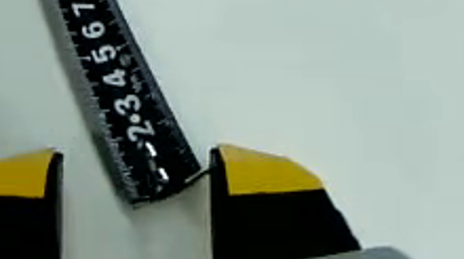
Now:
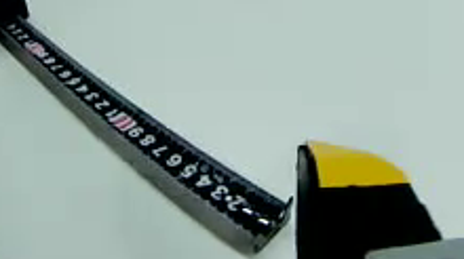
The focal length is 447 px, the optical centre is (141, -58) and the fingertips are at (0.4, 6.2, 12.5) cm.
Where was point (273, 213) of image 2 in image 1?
[178, 171]
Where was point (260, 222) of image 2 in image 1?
[158, 174]
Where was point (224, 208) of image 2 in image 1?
[121, 132]
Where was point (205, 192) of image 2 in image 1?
[109, 96]
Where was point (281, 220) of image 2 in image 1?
[184, 186]
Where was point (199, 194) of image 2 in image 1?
[98, 96]
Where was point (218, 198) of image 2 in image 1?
[121, 113]
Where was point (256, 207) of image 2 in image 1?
[163, 149]
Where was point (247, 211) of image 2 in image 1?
[150, 149]
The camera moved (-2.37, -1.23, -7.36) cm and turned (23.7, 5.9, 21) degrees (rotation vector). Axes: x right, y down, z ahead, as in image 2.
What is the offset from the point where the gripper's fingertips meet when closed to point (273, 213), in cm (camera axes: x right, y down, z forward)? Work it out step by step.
Same point in image 1: (178, 171)
Lens distortion: too large to triangulate
Depth by eye ≈ 15.9 cm
Right of the camera ≈ 5.6 cm
Down from the camera ≈ 11.6 cm
From the fingertips = (right, down, depth) − fingertips = (5.6, 11.6, 15.9) − (0.4, 6.2, 12.5) = (5.2, 5.4, 3.4) cm
If I closed now, would that point be between the fingertips? no
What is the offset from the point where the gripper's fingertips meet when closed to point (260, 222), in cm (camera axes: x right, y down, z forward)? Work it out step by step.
Same point in image 1: (158, 174)
Lens distortion: too large to triangulate
Depth by eye ≈ 15.7 cm
Right of the camera ≈ 5.0 cm
Down from the camera ≈ 11.8 cm
From the fingertips = (right, down, depth) − fingertips = (5.0, 11.8, 15.7) − (0.4, 6.2, 12.5) = (4.6, 5.6, 3.2) cm
If I closed now, would that point be between the fingertips? no
